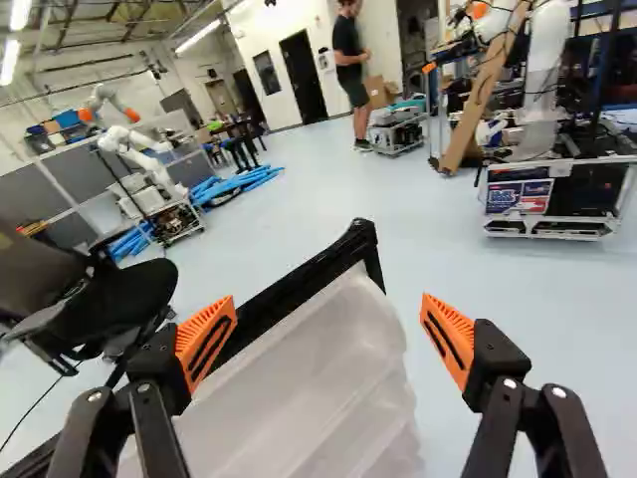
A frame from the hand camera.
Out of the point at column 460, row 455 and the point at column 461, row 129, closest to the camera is the point at column 460, row 455.
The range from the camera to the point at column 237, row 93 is 24.1 feet.
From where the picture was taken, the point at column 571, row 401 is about 0.3 feet away.
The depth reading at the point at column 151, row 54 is 19.9 feet.
